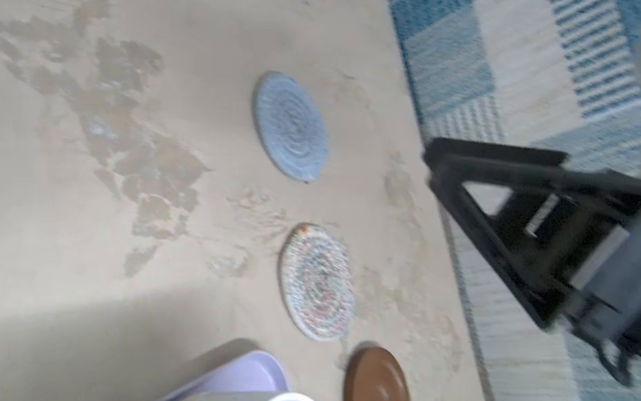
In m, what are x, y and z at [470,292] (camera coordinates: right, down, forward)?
(0.222, 0.138, 0.769)

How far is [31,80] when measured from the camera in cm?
27.0

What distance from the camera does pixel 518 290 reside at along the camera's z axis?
0.220 metres

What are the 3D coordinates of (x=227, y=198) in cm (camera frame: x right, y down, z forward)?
(-8.1, -0.1, 38.3)

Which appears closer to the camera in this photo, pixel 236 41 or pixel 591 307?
pixel 591 307

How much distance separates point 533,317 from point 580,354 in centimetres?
55.7

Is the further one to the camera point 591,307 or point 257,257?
point 257,257

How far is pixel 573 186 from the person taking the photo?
8.42 inches

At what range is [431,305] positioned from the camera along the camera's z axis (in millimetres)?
640

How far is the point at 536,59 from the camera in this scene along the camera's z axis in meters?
0.727

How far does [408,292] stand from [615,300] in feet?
1.255

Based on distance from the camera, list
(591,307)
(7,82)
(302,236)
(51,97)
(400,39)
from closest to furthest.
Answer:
(591,307) < (7,82) < (51,97) < (302,236) < (400,39)

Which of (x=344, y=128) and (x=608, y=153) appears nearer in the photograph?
(x=344, y=128)

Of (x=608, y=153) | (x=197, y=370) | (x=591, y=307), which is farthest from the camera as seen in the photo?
(x=608, y=153)

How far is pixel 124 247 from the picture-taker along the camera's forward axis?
0.957 feet

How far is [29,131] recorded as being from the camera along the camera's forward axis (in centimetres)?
26.0

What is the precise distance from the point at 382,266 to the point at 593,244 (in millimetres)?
357

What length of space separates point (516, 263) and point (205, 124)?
0.260 m

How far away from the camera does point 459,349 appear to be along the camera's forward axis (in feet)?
2.226

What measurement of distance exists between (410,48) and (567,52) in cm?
21.9

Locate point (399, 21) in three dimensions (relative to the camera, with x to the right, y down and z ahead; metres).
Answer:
(0.117, -0.271, 0.839)

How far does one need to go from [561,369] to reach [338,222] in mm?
418

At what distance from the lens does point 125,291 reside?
0.929ft
